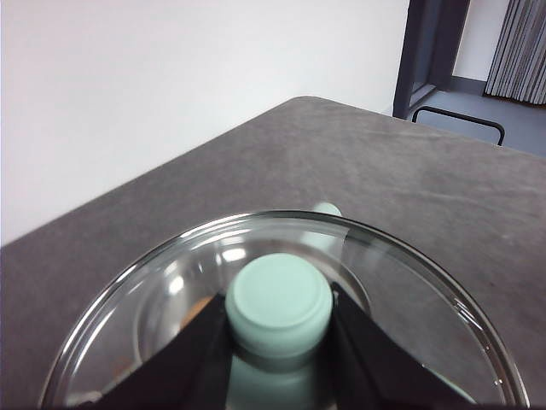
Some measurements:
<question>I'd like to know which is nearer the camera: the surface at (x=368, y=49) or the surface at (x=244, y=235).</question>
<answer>The surface at (x=244, y=235)</answer>
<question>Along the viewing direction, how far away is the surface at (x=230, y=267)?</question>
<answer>Around 0.197 meters</answer>
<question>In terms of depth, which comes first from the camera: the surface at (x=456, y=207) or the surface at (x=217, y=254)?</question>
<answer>The surface at (x=217, y=254)</answer>
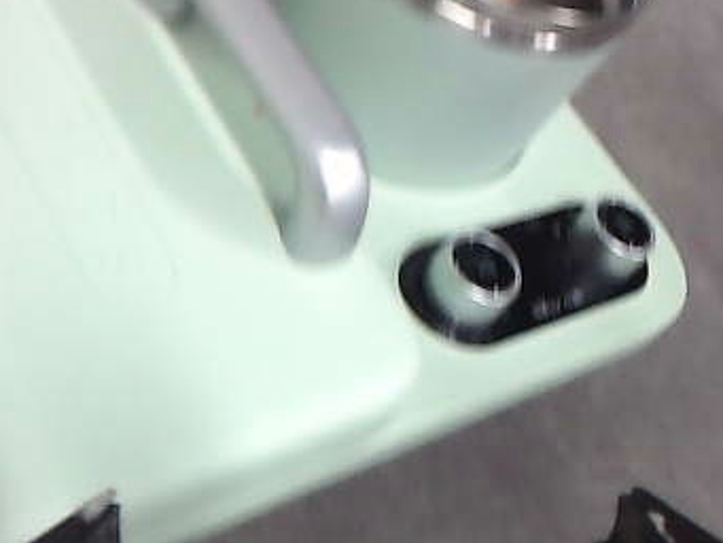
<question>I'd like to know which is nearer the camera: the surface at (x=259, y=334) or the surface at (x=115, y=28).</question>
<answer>The surface at (x=259, y=334)</answer>
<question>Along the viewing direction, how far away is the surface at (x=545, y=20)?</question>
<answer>Around 0.334 meters</answer>
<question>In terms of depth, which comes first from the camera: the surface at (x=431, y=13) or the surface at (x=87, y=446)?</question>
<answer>The surface at (x=87, y=446)</answer>
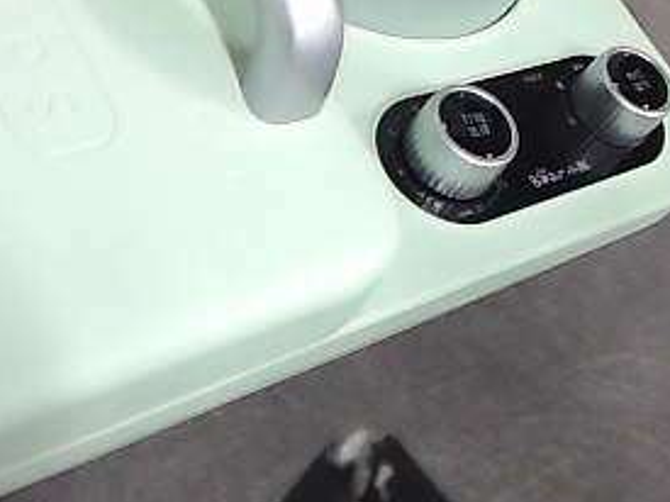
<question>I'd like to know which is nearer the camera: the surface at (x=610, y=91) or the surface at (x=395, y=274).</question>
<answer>The surface at (x=395, y=274)</answer>
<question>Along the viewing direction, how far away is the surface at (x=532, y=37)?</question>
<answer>Around 0.417 meters</answer>
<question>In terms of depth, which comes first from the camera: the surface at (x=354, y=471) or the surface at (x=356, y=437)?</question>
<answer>The surface at (x=354, y=471)</answer>
